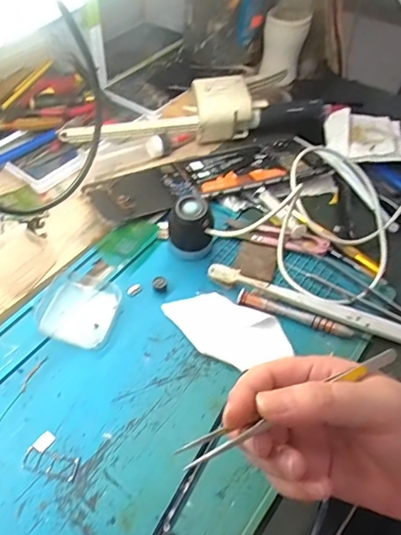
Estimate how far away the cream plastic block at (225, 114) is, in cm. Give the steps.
Edge pixels: (222, 76), (222, 142)
Real span parallel to the image plane ≈ 7.7 cm
Span in pixels = 142 - 76 = 66 px
Focal length ≈ 450 px
Distance = focal length · real span / span in pixels = 450 · 7.7 / 66 = 52.5 cm
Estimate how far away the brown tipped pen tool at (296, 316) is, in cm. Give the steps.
Edge pixels: (238, 294), (356, 334)
Real span parallel to the image plane ≈ 10.3 cm
Span in pixels = √((356 - 238)² + (334 - 294)²) = 125 px
Distance = focal length · real span / span in pixels = 450 · 10.3 / 125 = 37.1 cm
